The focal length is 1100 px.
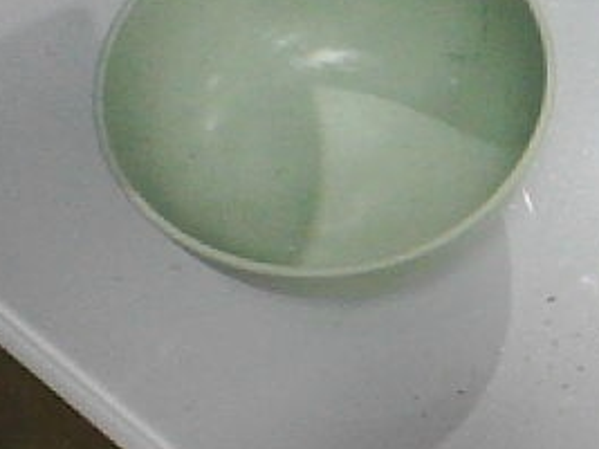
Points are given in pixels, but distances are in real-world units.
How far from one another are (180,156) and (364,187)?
0.193 ft

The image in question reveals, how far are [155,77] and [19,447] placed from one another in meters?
0.89

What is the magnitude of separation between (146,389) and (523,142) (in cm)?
13.9

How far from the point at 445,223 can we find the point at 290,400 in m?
0.07

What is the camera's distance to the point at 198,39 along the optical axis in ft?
1.20

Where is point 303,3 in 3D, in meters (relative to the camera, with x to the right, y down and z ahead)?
(0.002, -0.073, 0.373)

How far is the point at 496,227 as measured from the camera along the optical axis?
360 millimetres

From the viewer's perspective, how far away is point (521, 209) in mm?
363

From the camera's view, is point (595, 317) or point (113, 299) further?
point (113, 299)

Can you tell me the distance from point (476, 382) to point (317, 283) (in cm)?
6.8

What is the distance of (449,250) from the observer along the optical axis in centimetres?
30.1

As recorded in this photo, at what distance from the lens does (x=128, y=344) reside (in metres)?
0.36

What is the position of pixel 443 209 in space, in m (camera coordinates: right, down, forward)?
(0.045, -0.005, 0.348)

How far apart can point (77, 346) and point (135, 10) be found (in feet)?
0.35

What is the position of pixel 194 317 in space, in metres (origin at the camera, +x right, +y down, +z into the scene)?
(-0.033, 0.030, 0.359)

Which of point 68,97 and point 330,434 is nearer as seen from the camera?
point 330,434

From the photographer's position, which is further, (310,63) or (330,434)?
(310,63)

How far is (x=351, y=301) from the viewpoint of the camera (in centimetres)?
35.4

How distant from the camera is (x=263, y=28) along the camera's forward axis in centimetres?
37.4

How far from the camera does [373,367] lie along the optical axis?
34.3 centimetres

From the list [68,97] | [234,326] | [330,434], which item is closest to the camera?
[330,434]

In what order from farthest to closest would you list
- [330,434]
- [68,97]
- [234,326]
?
[68,97] → [234,326] → [330,434]

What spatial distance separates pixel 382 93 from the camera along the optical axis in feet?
1.22
